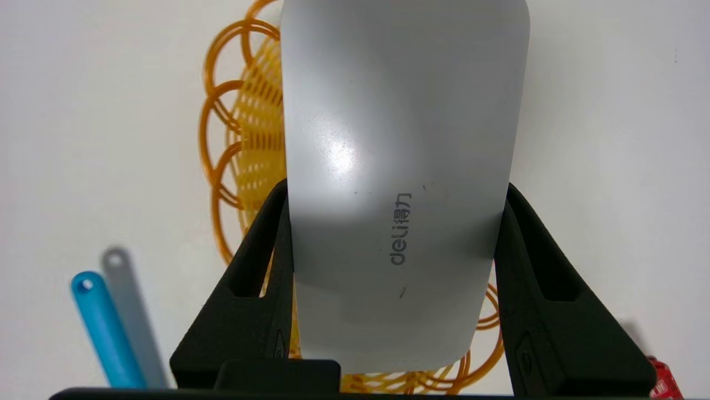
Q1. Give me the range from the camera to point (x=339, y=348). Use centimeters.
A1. 12.9 cm, roughly.

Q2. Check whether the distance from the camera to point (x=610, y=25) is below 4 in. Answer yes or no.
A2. No

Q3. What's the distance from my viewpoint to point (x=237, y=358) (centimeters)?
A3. About 6.6 cm.

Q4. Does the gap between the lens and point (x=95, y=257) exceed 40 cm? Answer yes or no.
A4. No

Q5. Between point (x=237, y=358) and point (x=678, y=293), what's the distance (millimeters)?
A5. Roughly 281 mm.

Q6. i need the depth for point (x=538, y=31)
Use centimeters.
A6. Its depth is about 21.8 cm.

